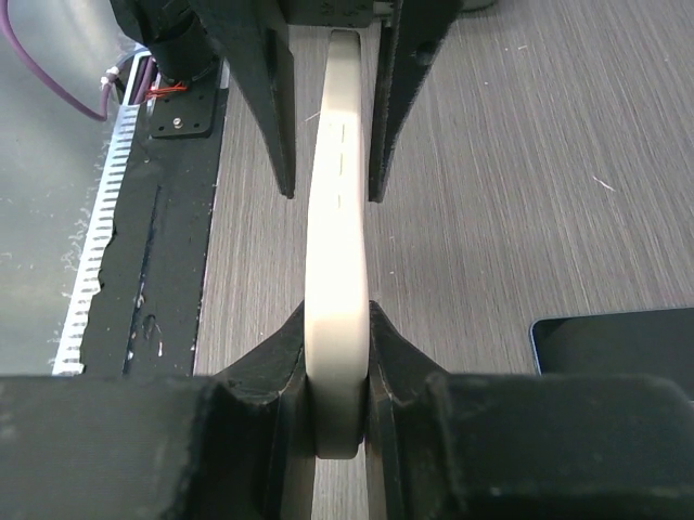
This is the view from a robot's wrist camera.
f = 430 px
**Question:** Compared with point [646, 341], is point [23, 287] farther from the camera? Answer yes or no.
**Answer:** Yes

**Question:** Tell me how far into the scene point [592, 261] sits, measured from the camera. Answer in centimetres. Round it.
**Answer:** ~36 cm

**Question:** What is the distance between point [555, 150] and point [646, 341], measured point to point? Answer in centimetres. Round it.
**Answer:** ~19 cm

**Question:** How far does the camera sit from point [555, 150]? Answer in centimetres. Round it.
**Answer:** ~41 cm

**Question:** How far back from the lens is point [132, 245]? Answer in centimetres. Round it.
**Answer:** ~41 cm

